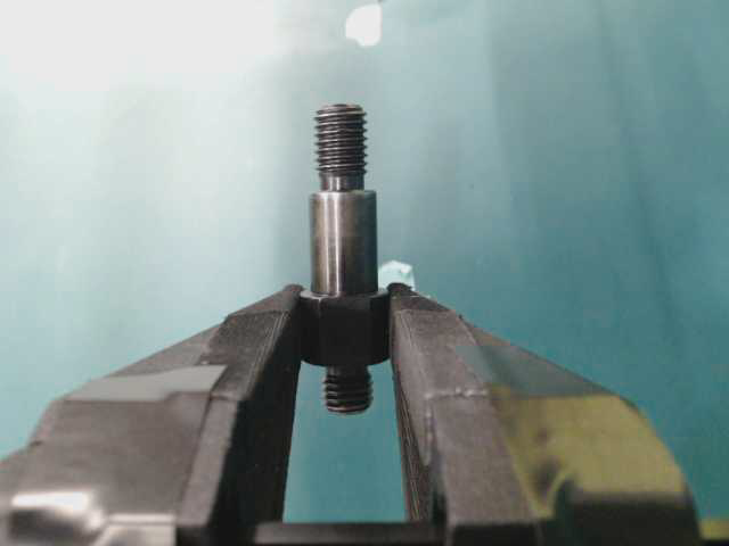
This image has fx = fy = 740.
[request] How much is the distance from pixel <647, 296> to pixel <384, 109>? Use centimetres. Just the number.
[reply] 10.3
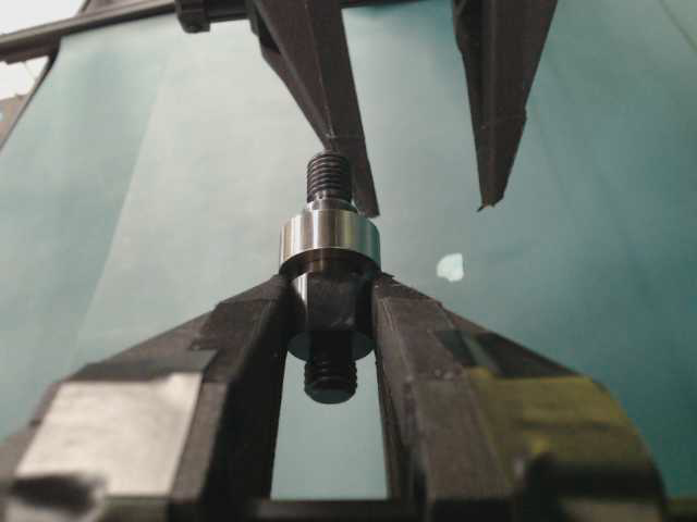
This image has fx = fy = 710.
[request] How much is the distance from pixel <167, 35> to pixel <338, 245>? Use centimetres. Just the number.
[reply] 48.4
